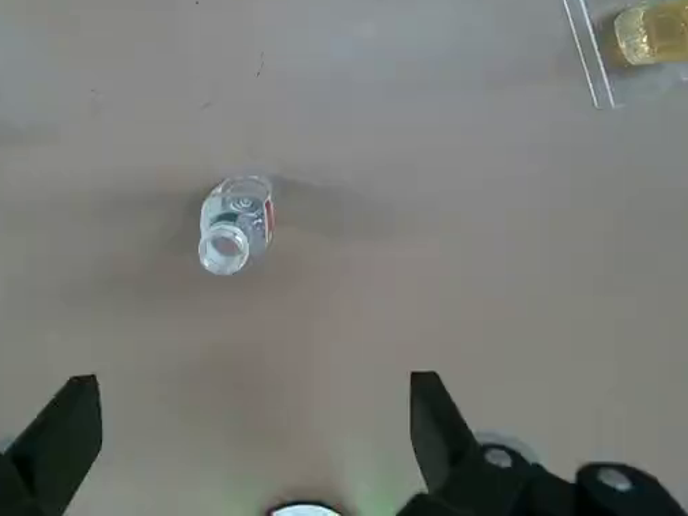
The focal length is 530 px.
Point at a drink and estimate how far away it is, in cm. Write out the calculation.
Position in the image: (681, 29)
Opposite edges: (665, 1), (683, 60)
Size in pixels = sqrt((683 - 665)^2 + (60 - 1)^2) = 62 px
Real size ≈ 5.8 cm
Depth = focal length * real size / size in pixels = 530 * 5.8 / 62 = 49.6 cm
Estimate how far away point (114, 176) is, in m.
0.617
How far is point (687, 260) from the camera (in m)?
0.610
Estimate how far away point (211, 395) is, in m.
0.667
